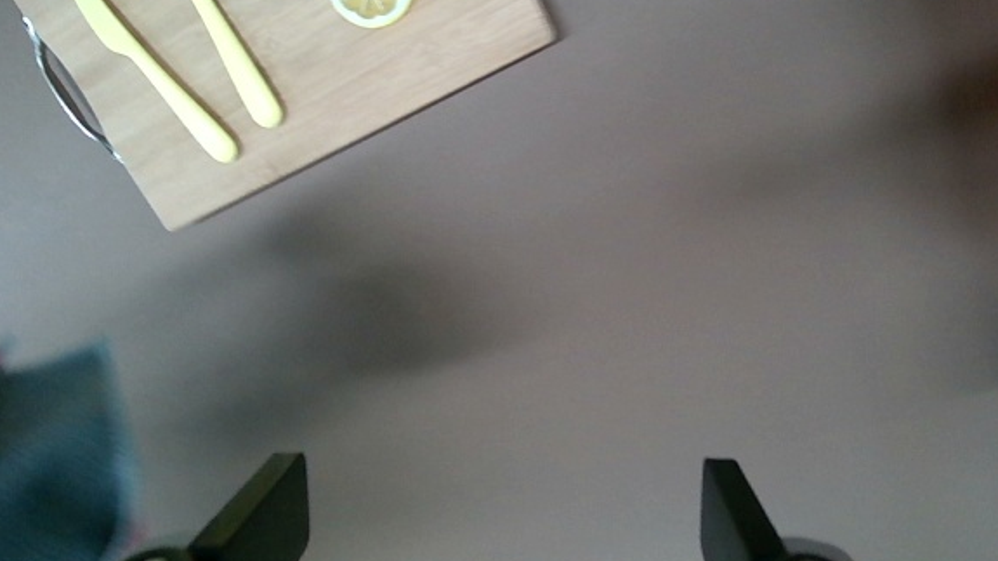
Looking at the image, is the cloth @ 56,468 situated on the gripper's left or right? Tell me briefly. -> The cloth @ 56,468? left.
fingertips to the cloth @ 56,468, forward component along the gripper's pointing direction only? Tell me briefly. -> Estimated 11.4 cm.
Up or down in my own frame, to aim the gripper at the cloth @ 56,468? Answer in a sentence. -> It's down.
